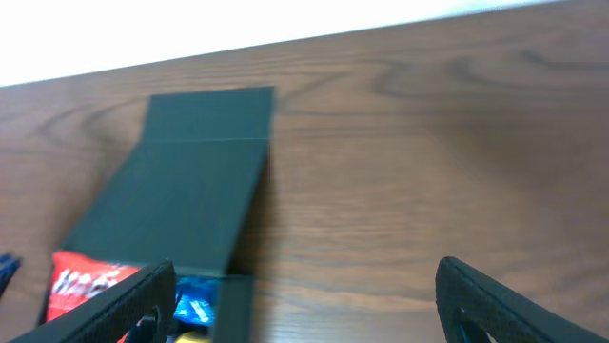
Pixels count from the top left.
Q: Can you tell how far the spot at pixel (92,49) is from the camera?
A: 48.2 centimeters
Q: Next, the distance between the spot at pixel (273,18) and the spot at pixel (306,98).
A: 12.2 centimeters
Q: Now find how far the spot at pixel (141,244) is from the spot at pixel (563,289).
A: 40.6 centimeters
Q: What depth does the camera see the spot at pixel (447,58) at?
A: 37.4 centimeters
Q: How far does the spot at pixel (563,289) lie from the point of view of this shot?
A: 28.0 centimeters
